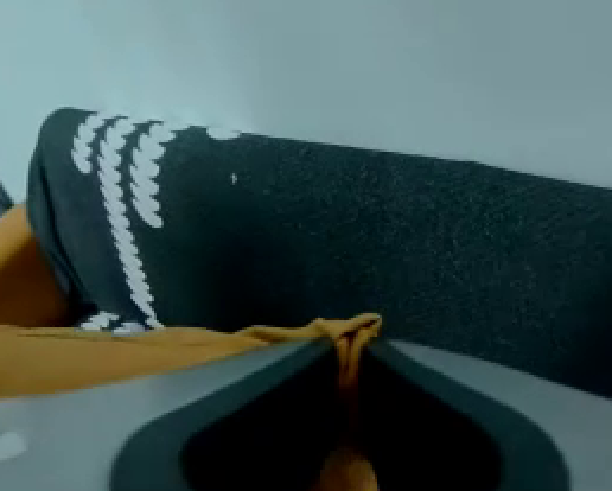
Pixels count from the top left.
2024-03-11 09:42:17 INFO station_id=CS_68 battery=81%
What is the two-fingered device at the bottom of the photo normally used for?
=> Grasping and holding objects
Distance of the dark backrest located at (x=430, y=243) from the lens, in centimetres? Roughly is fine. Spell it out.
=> Twenty-three centimetres.
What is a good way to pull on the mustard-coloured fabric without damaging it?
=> Pull slowly and gently
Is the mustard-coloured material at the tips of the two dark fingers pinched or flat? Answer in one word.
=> Pinched
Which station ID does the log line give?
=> The station ID in the log line is CS_68.
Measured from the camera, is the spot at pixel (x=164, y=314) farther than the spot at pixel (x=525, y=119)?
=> Yes.
